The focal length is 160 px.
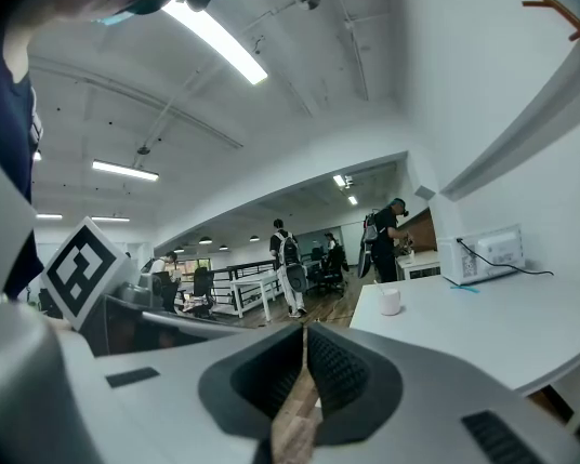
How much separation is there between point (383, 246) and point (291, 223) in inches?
158.45

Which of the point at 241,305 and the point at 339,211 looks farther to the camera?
the point at 339,211

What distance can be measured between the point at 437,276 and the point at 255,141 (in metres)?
3.401

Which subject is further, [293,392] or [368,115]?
[368,115]

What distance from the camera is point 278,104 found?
94.44 inches

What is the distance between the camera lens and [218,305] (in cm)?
357.7

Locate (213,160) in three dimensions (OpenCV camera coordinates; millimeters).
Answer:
(-1796, -1681, 3553)

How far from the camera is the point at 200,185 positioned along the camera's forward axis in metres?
3.739

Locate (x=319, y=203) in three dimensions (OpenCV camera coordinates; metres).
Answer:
(0.961, -0.923, 5.230)

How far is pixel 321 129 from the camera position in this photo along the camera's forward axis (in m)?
2.333

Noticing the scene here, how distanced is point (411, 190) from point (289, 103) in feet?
9.080

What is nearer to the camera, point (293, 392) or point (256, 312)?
point (293, 392)

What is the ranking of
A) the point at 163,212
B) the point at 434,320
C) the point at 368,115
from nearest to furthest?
the point at 434,320
the point at 368,115
the point at 163,212

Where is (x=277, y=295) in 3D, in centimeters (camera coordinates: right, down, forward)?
(-35.3, 173.2, 424.6)

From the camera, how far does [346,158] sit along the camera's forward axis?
2112 millimetres

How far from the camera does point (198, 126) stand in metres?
2.378

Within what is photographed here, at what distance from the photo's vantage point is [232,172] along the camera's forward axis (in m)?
3.214

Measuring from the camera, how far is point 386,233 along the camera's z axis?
5.694ft

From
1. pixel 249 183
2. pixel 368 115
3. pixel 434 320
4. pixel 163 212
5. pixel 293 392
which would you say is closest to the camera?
pixel 434 320

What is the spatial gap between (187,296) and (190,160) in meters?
3.042

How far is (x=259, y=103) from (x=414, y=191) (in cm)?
274.0

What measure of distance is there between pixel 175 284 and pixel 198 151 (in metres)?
2.852

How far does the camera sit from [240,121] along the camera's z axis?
104.44 inches
